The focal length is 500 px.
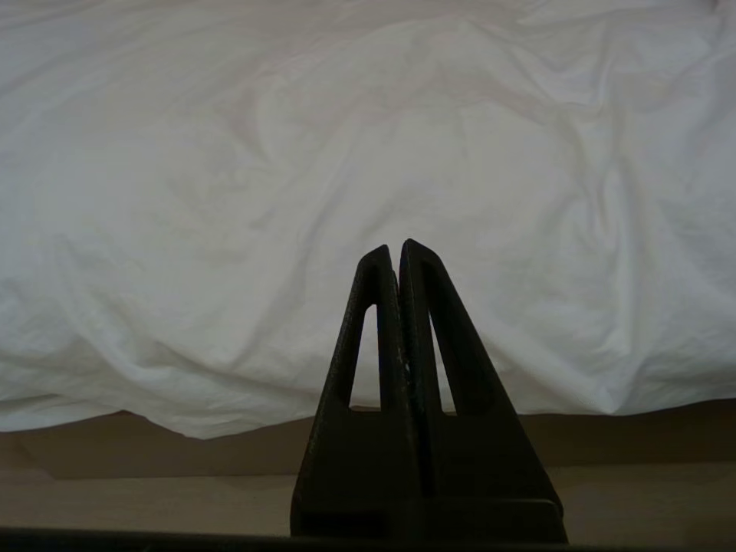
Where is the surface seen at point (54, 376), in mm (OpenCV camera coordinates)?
(-284, 91, 438)

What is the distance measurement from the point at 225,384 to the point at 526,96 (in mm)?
381

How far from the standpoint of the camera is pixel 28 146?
0.482 m

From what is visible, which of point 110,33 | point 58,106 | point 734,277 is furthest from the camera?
point 110,33

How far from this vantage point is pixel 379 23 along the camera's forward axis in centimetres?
66.0

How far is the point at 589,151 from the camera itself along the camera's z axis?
0.418 m

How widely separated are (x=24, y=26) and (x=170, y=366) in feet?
2.544

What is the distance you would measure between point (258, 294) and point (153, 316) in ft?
0.273

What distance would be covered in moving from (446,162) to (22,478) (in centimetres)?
86.8

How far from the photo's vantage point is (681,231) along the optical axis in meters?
0.371

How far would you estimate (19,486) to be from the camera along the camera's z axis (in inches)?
31.23

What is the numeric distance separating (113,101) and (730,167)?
0.586 meters

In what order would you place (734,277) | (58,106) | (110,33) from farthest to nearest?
(110,33)
(58,106)
(734,277)

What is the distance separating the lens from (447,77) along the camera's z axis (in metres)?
0.511

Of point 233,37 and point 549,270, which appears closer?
point 549,270

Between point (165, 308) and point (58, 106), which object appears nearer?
point (165, 308)

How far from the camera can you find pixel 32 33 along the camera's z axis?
2.553ft

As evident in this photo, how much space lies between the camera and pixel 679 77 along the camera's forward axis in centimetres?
46.3

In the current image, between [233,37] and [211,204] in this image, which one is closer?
[211,204]

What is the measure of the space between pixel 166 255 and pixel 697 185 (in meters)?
0.414

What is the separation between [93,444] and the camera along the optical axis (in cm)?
74.6

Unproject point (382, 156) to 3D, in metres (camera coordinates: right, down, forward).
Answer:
(0.012, -0.103, 0.426)

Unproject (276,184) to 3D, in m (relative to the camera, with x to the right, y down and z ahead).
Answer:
(-0.079, -0.079, 0.426)
